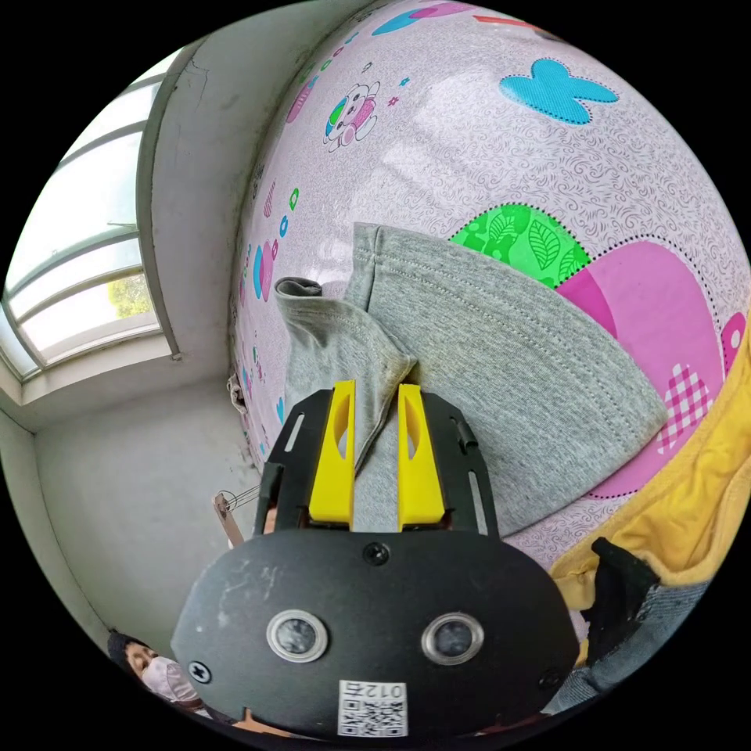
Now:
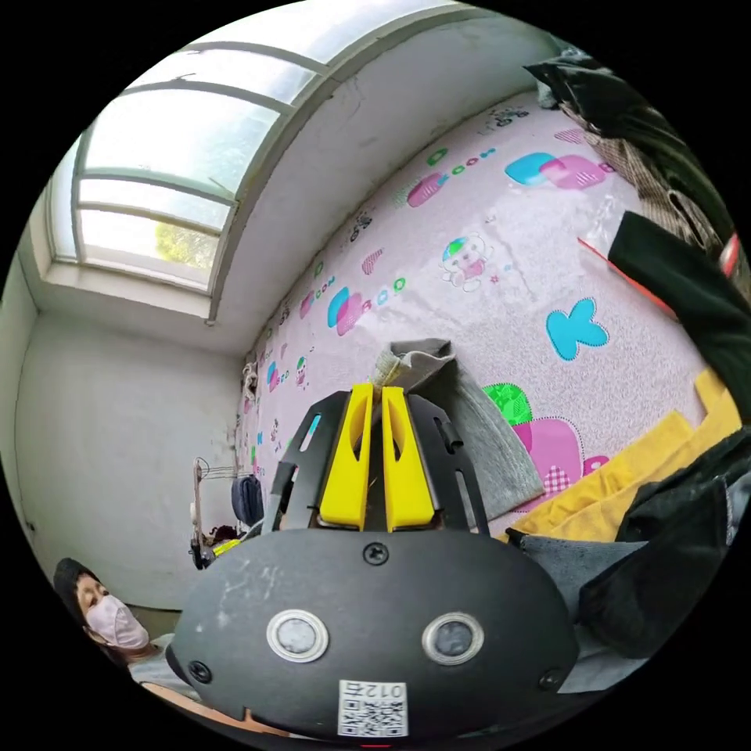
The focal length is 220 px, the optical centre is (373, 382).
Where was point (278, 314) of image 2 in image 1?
[231, 316]
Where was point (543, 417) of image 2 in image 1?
[611, 245]
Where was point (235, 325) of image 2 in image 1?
[201, 347]
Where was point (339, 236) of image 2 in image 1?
[246, 204]
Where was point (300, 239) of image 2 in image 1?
[212, 230]
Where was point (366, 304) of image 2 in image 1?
[274, 247]
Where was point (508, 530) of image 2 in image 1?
[598, 543]
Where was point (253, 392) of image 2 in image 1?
[243, 405]
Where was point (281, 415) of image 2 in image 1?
[263, 418]
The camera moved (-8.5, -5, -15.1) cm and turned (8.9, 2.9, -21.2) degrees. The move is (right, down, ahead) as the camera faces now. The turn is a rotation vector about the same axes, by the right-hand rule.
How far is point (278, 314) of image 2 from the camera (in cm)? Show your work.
Match in image 1: (231, 316)
Lens distortion: too large to triangulate
Estimated depth: about 110.5 cm
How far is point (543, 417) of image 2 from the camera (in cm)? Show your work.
Match in image 1: (611, 245)
Lens distortion: too large to triangulate
Estimated depth: about 20.7 cm
